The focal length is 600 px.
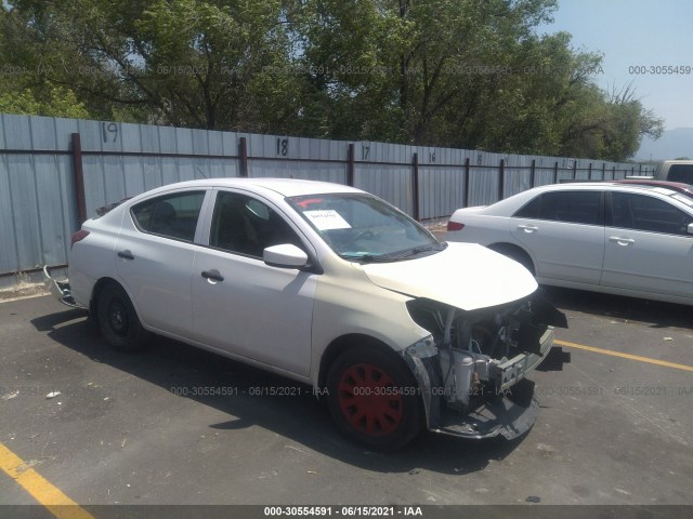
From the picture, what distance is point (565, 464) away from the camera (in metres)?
3.75

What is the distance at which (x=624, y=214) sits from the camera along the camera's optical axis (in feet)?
23.9

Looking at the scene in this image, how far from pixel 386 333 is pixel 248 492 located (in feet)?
3.92

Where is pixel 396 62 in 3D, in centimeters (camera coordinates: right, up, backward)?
(162, 635, -1917)

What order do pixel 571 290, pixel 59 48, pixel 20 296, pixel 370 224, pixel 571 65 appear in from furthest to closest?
pixel 571 65 > pixel 59 48 > pixel 571 290 > pixel 20 296 > pixel 370 224

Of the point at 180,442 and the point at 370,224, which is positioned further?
the point at 370,224

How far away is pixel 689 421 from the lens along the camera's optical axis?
4.40 metres

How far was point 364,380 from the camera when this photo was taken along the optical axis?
376 centimetres

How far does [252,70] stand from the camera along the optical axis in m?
16.1

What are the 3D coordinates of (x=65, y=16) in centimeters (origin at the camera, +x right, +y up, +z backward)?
(-789, 683, -1677)

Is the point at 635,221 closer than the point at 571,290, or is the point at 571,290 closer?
the point at 635,221

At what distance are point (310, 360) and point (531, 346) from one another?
5.07ft

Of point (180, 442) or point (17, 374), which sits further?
point (17, 374)

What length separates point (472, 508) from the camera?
10.6 feet

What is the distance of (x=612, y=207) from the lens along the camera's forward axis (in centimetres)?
738

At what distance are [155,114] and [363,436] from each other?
60.0 feet

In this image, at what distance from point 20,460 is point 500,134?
26894 millimetres

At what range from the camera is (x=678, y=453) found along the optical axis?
3.91 m

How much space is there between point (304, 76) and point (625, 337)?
13.0 meters

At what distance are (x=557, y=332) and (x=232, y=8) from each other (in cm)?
1282

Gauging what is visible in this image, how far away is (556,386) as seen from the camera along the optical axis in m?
5.01

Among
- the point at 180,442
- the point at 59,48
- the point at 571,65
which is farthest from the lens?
the point at 571,65

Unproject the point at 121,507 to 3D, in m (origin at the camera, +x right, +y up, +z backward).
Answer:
(-1.20, -1.33, -3.19)
